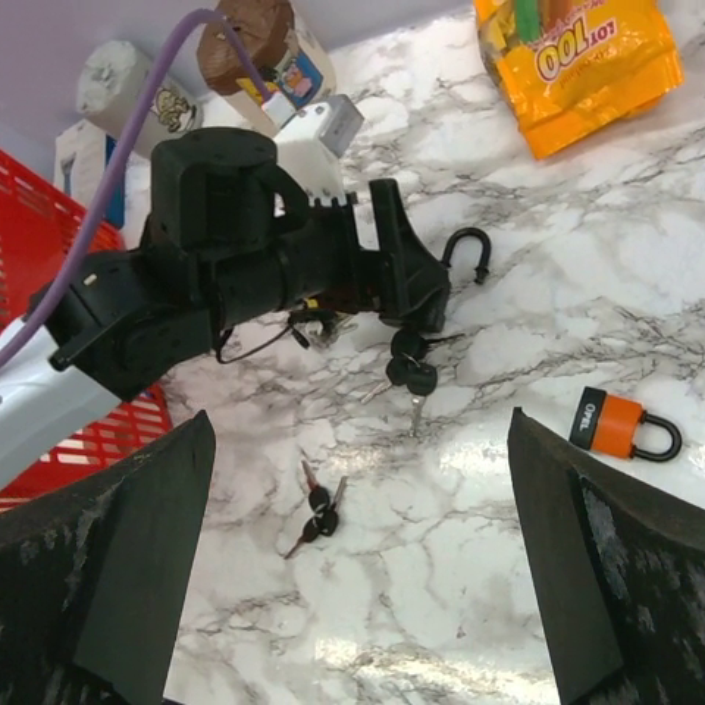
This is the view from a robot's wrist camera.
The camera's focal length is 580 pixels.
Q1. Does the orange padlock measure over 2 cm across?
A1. Yes.

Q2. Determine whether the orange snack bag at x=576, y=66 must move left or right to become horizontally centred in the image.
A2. Left.

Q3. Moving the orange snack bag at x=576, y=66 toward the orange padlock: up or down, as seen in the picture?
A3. Down.

